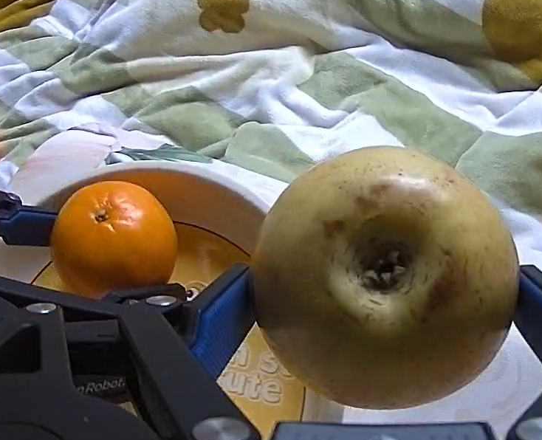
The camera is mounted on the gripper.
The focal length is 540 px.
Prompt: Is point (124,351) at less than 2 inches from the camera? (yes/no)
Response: no

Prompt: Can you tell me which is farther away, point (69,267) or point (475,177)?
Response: point (475,177)

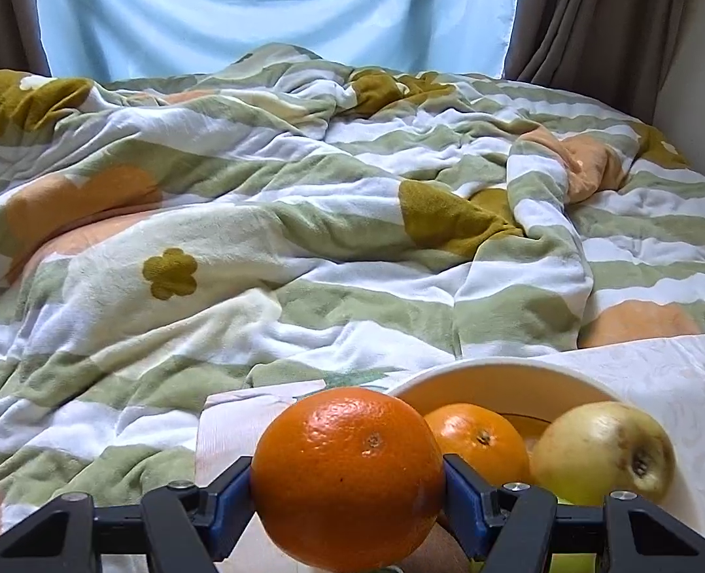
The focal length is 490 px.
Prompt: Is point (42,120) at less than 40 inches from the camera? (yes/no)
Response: yes

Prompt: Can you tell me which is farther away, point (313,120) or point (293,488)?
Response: point (313,120)

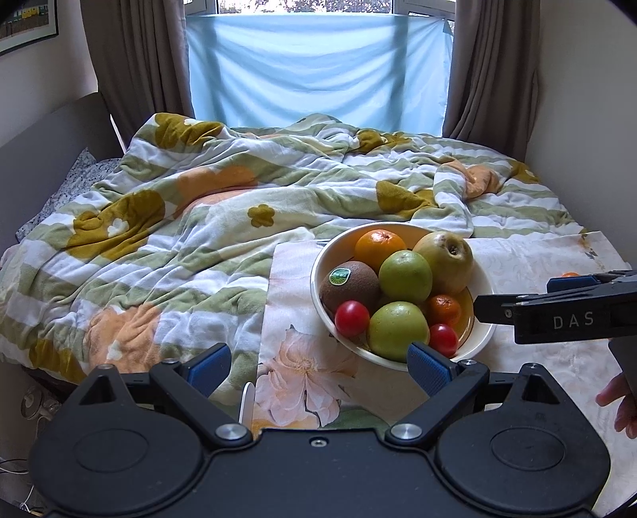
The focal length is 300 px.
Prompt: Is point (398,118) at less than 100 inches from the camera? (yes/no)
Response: yes

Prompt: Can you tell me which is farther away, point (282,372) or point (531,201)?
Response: point (531,201)

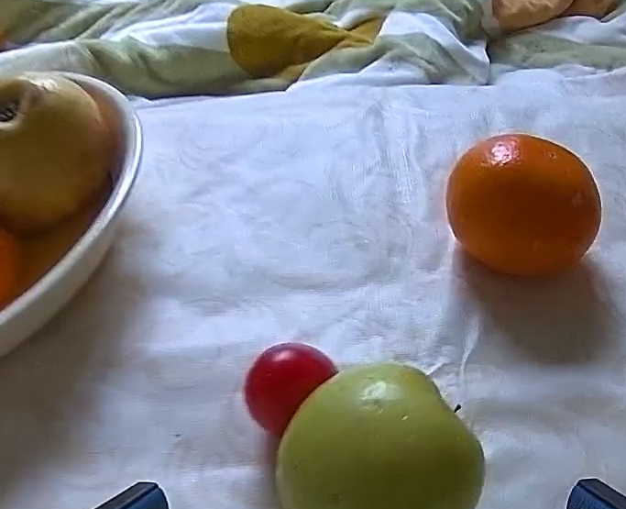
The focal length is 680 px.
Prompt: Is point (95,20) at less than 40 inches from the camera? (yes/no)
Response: yes

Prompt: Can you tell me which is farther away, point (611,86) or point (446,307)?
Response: point (611,86)

